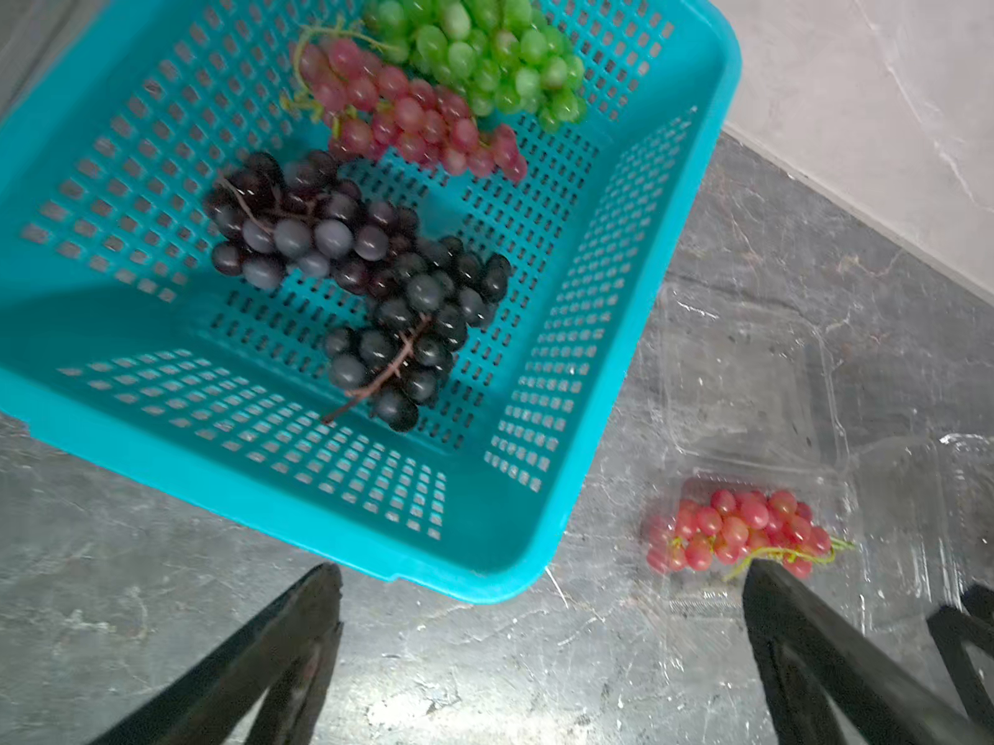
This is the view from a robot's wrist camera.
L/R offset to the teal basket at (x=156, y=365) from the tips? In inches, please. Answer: Left 7.5 in.
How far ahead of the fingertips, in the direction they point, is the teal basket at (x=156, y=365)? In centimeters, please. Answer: 11.7 cm.
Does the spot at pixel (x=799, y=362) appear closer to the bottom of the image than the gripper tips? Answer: No.
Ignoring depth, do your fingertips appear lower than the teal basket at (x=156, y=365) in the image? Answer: Yes.
